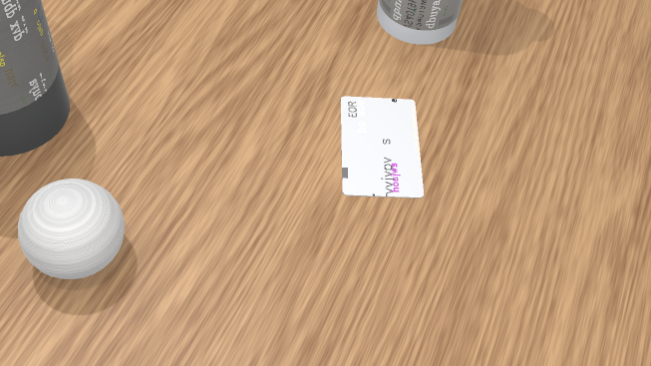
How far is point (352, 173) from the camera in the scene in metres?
0.52

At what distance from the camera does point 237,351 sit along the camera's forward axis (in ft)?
1.46

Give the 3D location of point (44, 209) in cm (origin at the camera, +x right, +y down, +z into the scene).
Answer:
(-15.0, 1.4, 42.4)

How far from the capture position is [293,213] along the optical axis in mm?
499

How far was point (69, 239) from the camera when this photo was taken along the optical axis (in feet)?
1.39

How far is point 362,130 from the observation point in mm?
542

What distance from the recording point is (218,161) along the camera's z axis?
1.704ft

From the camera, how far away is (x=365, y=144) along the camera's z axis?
53.5cm

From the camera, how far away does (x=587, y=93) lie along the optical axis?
58.0 centimetres

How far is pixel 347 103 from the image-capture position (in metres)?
0.56
